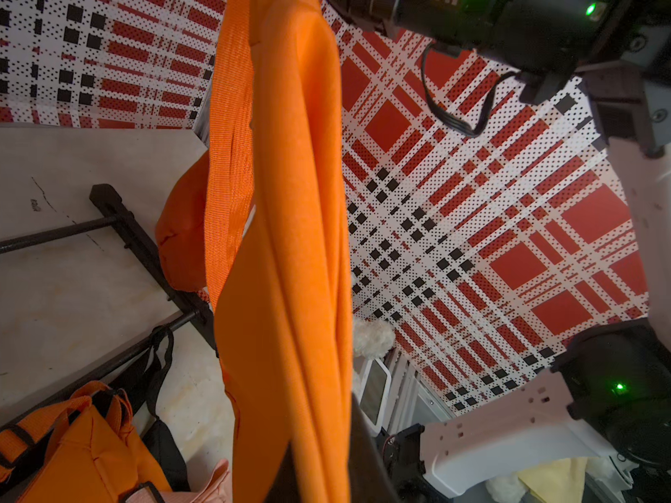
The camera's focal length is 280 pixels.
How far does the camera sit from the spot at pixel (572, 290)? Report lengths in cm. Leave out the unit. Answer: 53.1
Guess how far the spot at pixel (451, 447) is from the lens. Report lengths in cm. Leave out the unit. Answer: 33.0
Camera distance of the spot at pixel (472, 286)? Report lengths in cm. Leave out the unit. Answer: 60.0
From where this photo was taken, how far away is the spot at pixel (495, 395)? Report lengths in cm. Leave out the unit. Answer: 65.4
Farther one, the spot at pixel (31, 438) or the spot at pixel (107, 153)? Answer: spot at pixel (107, 153)
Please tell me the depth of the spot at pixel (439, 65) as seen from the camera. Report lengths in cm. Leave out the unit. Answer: 50.4
